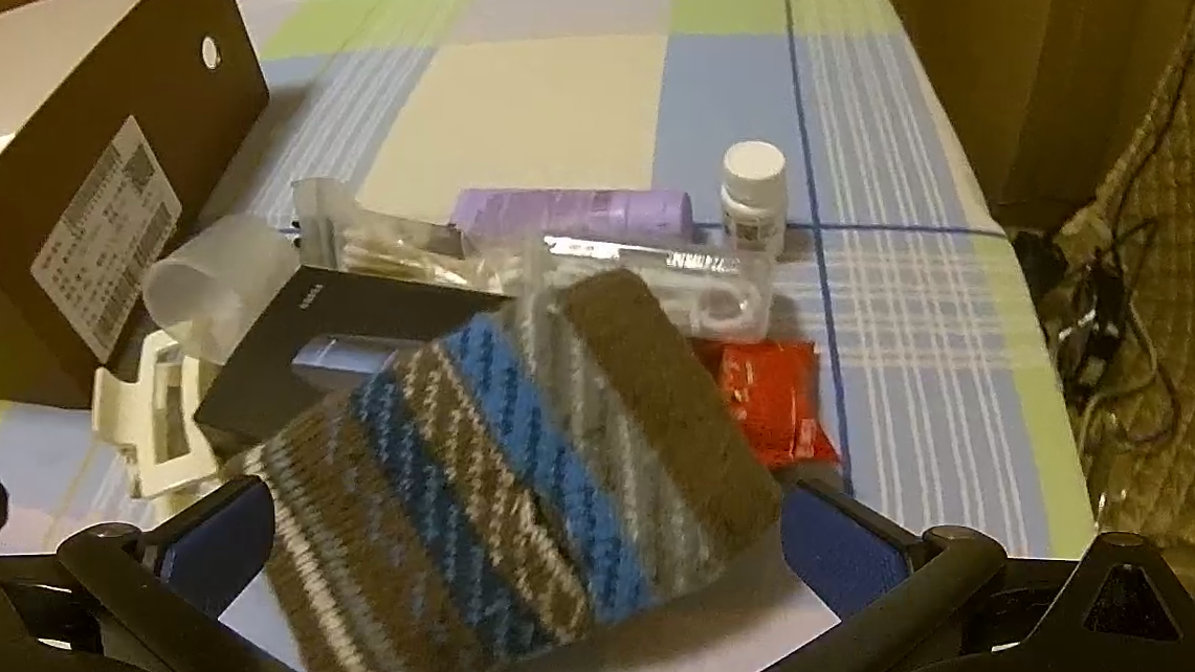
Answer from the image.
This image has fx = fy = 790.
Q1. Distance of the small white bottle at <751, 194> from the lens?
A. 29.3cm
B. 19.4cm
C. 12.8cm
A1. A. 29.3cm

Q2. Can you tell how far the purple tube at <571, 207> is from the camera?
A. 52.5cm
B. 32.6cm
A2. B. 32.6cm

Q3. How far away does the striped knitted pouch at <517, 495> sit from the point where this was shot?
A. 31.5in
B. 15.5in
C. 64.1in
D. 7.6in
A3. D. 7.6in

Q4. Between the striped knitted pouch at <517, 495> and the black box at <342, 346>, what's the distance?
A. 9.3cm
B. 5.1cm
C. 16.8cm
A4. A. 9.3cm

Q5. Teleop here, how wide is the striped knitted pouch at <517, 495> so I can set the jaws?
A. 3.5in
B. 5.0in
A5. A. 3.5in

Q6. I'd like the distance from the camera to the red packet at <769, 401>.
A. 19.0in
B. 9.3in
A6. B. 9.3in

